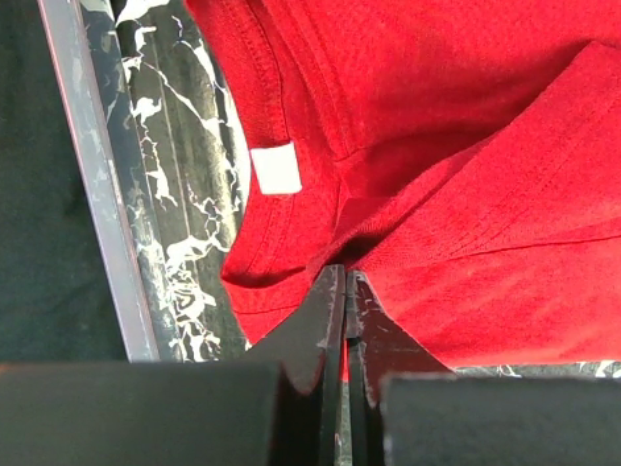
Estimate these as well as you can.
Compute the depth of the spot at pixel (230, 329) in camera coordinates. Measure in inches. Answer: Somewhere near 12.1 inches.
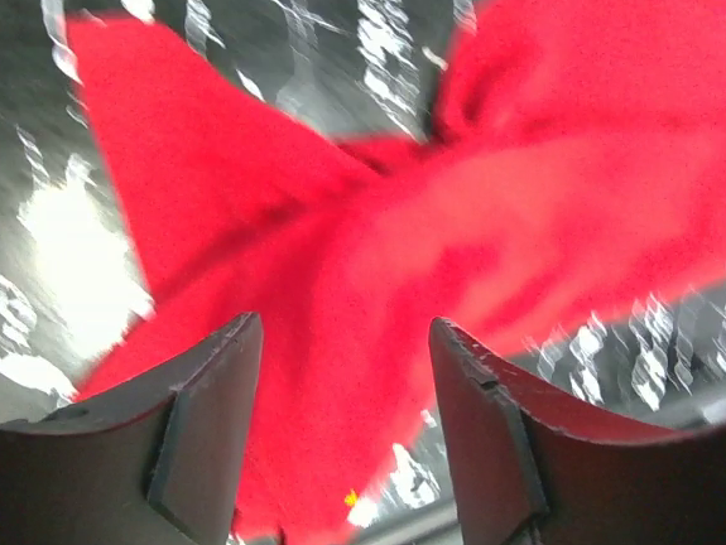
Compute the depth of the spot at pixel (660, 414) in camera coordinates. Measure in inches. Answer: Somewhere near 16.3 inches.
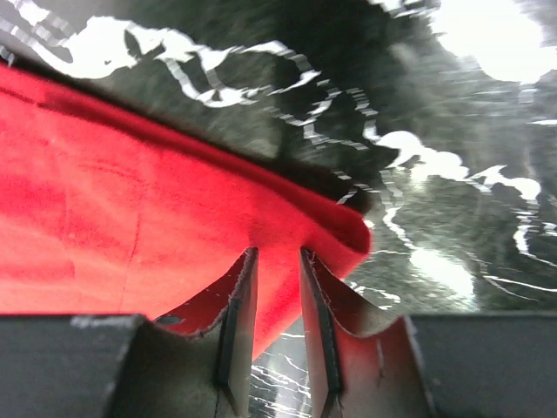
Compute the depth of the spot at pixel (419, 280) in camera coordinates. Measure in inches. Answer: Somewhere near 5.9 inches.
